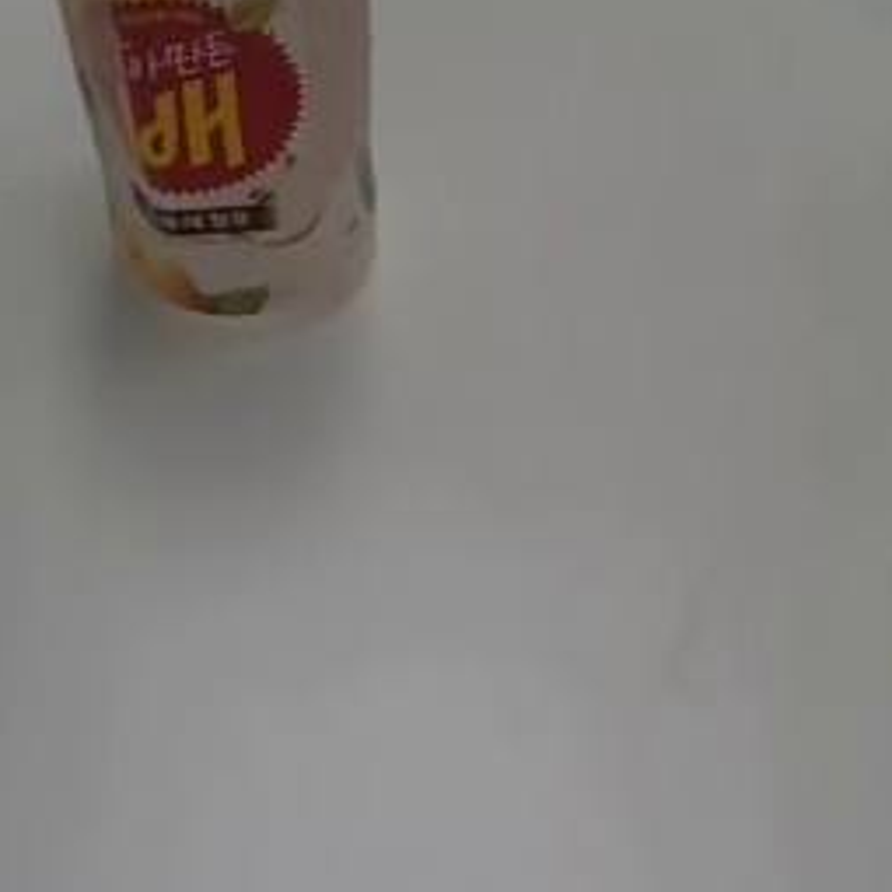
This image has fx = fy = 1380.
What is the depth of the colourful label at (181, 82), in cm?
29.2
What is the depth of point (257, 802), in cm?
27.8
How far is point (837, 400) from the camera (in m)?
0.342
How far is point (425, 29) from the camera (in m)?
0.416
